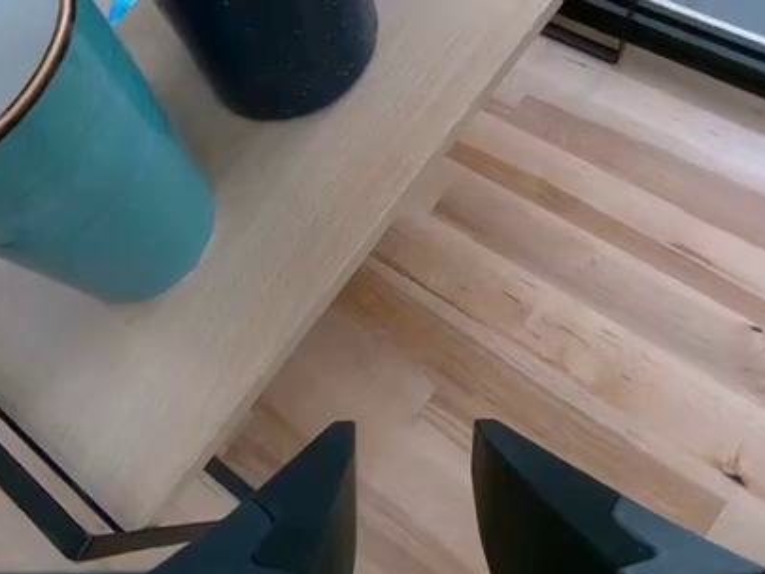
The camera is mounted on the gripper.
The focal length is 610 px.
> Vertical misalignment, gripper frame, to the black speckled mug: how much and which way? I need it in mm.
up: 79
> Does the black speckled mug lie left or right of the jaws?
left
> How much more must the gripper move forward for its fingers to be level with the black speckled mug? I need it in mm. Digits only.
171
